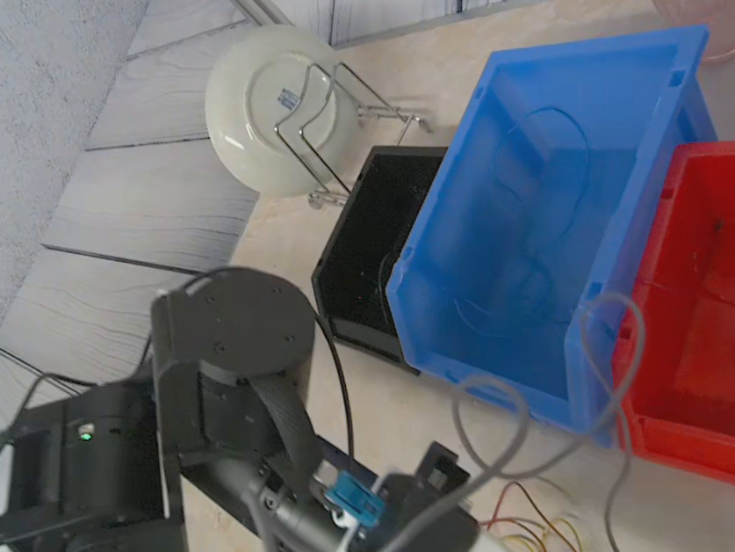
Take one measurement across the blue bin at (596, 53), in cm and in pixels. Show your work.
True size ≈ 15.3 cm
Edge pixels: (448, 151), (648, 235)
Size in the image = √((648 - 448)² + (235 - 151)²) = 217 px
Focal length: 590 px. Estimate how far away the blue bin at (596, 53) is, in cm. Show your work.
Depth = focal length × true size / size in the image = 590 × 15.3 / 217 = 41.6 cm
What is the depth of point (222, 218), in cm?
86.3
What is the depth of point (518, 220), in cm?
50.6
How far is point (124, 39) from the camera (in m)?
0.748
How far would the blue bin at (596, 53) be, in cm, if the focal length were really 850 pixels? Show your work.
Depth = focal length × true size / size in the image = 850 × 15.3 / 217 = 59.9 cm
